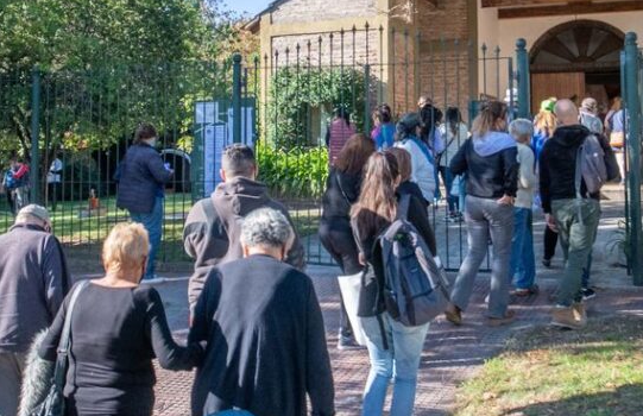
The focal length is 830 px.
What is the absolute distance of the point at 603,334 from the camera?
6.19 m

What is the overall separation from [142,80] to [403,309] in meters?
8.08

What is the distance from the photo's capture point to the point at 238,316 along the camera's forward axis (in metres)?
3.20

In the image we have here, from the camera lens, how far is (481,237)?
659cm

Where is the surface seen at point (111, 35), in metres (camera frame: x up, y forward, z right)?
(2.81, 13.51, -3.42)

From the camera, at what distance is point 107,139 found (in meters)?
12.2

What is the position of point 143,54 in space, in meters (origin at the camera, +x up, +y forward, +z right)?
(2.55, 13.73, -2.95)

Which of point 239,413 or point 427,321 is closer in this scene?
point 239,413

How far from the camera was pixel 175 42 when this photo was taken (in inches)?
556

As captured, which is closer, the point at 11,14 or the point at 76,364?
the point at 76,364

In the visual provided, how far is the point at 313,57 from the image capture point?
19137 millimetres

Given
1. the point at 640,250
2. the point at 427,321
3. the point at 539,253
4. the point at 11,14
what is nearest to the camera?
the point at 427,321

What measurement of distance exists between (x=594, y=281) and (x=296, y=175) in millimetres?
6643

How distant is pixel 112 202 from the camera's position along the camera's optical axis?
18100 mm

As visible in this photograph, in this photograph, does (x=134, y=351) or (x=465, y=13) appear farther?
(x=465, y=13)

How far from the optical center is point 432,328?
6823 mm

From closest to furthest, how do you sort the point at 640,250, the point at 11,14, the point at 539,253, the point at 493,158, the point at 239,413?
the point at 239,413 < the point at 493,158 < the point at 640,250 < the point at 539,253 < the point at 11,14

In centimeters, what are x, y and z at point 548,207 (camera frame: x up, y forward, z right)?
(0, 690, 189)

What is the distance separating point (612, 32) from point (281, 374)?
58.4 feet

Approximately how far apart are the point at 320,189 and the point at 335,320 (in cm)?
662

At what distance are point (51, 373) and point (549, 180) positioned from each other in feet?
14.8

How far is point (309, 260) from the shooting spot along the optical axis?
9782mm

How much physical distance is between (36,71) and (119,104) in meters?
1.30
